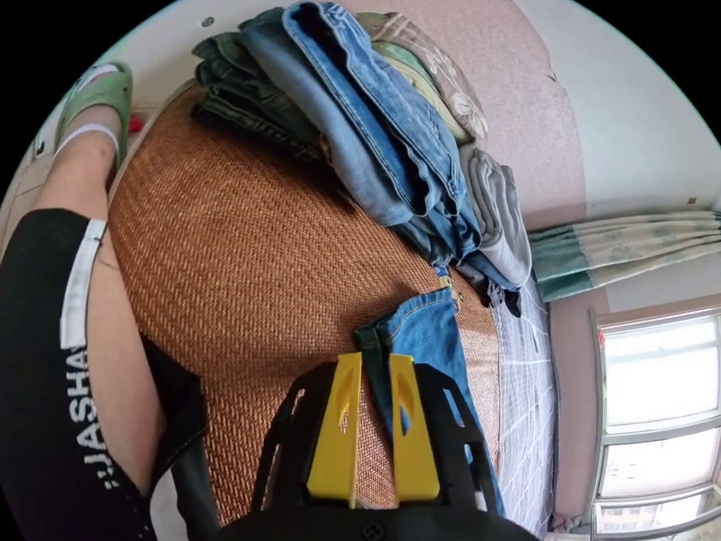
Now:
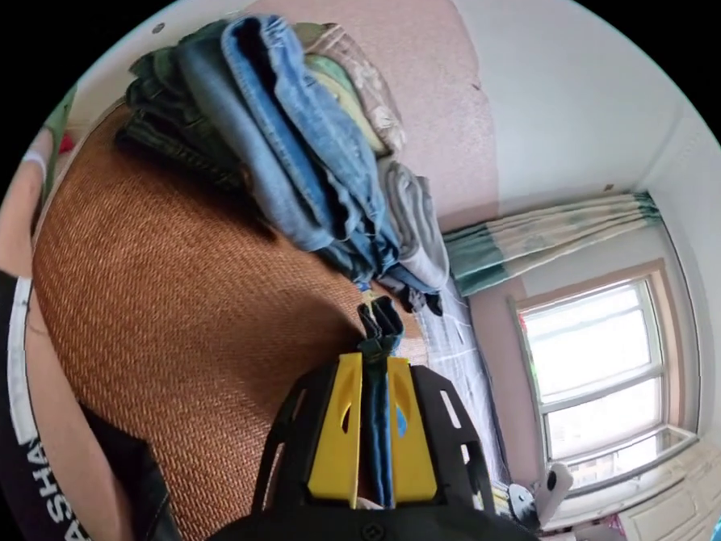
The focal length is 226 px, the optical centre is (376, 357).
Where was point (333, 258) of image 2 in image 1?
[411, 237]
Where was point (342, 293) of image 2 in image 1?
[419, 274]
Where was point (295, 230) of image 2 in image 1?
[373, 202]
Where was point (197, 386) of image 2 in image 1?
[261, 336]
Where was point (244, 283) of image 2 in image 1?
[320, 249]
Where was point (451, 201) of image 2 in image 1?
[539, 198]
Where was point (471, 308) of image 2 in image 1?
[551, 315]
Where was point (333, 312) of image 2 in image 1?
[407, 291]
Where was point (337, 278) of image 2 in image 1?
[415, 259]
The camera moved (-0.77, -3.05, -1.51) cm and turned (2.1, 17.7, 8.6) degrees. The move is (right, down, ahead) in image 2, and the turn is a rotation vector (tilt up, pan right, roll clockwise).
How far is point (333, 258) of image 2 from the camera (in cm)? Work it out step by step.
Match in image 1: (411, 237)
Lens distortion: too large to triangulate
Depth ≈ 60.7 cm
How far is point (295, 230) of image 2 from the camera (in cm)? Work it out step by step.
Match in image 1: (373, 202)
Lens distortion: too large to triangulate
Depth ≈ 38.5 cm
